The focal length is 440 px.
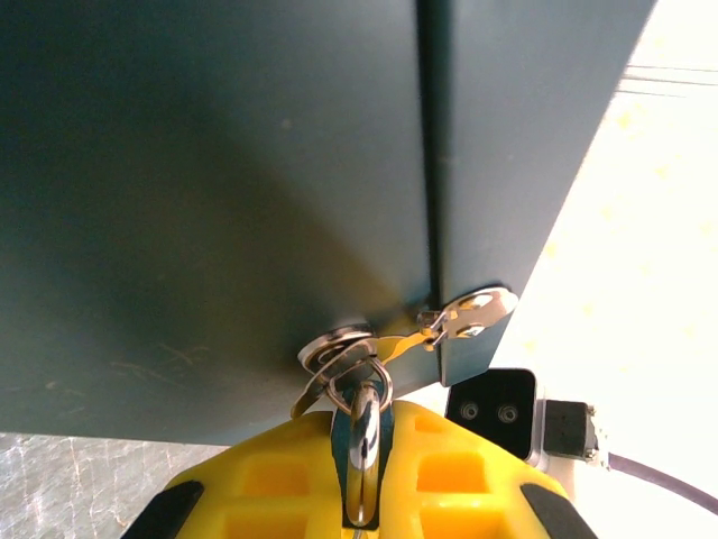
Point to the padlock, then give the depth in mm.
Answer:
(361, 455), 65 mm

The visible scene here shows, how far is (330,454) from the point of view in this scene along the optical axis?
0.072 metres

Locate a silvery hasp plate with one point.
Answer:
(473,308)

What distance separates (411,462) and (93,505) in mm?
172

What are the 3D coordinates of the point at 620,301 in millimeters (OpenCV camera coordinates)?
(367, 42, 600)

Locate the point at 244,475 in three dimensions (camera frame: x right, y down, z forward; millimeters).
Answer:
(-16, 31, 66)

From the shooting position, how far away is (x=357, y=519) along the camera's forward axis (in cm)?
6.7

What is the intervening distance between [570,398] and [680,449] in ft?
0.448

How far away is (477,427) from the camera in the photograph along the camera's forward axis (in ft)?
0.651

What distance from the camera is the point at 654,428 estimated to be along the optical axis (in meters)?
0.563

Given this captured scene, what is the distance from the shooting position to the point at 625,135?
638 mm

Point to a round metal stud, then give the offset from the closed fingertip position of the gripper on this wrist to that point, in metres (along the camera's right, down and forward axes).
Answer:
(334, 335), offset (-0.005, -0.023, -0.015)

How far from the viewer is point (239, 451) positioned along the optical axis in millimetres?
72

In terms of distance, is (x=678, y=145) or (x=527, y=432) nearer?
(x=527, y=432)

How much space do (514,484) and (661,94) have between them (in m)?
0.750

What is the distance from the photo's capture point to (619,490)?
55.8 cm

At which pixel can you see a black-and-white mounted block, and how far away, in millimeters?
[494, 410], 198 millimeters

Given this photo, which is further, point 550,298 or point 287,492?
point 550,298

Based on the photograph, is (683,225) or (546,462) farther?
(683,225)

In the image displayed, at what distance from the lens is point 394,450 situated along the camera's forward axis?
0.073 m

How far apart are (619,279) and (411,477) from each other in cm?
64.9
